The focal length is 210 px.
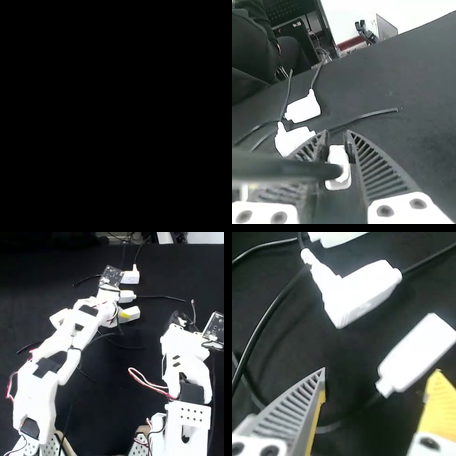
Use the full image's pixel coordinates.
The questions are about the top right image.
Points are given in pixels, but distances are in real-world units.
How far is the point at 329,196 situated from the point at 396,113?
0.14 meters

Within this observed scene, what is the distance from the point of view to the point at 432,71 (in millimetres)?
333

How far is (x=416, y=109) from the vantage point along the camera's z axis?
0.30 metres

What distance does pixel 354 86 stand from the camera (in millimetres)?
371

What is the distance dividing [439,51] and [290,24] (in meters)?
1.14

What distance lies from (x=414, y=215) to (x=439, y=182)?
17.5 cm

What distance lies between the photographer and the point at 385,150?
27.1cm

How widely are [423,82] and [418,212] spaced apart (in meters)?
0.28

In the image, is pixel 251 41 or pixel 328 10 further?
pixel 328 10

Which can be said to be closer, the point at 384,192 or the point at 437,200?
the point at 384,192

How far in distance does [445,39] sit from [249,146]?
385 millimetres

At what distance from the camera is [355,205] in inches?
9.48

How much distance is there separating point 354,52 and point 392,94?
0.16m

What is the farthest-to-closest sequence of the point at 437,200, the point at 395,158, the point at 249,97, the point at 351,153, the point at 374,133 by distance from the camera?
the point at 249,97 > the point at 374,133 > the point at 395,158 > the point at 437,200 > the point at 351,153

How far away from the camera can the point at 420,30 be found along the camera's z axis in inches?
16.47

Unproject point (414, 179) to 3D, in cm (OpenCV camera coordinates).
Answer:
(7.9, 7.5, 23.6)

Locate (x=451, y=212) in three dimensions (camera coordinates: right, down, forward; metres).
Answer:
(0.105, 0.098, 0.204)

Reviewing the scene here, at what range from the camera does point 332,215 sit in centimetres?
24.2

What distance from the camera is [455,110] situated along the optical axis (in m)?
0.27

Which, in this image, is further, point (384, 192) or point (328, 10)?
point (328, 10)

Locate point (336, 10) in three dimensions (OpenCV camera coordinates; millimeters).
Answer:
(-47, -629, 1312)

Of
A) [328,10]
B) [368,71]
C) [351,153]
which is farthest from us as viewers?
[328,10]

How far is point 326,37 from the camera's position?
156.4 cm
